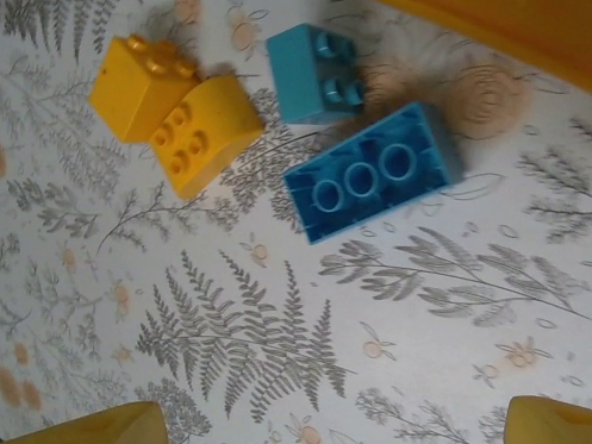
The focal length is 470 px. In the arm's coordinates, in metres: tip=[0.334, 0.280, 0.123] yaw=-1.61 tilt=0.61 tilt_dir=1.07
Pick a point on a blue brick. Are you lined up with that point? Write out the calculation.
Blue brick: at (402, 160)
Going straight down, the gripper lands at: (475, 290)
Offset right in the image ≈ -0.024 m
Offset up in the image ≈ 0.050 m
Image right, in the arm's axes = (cos(yaw), sin(yaw)) = (cos(-1.61), sin(-1.61)) = (-0.039, -0.999)
Image up, in the arm's axes = (-sin(yaw), cos(yaw)) = (0.999, -0.039)
Move = offset right × image right + offset up × image up = -0.024 × (-0.039, -0.999) + 0.050 × (0.999, -0.039) = (0.051, 0.022) m
Target = tip + move = (0.334, 0.280) + (0.051, 0.022) = (0.385, 0.302) m
Length of the move = √(0.051² + 0.022²) = 0.056 m
Lined up (within 0.02 m)? 0.056 ≥ 0.02, so no
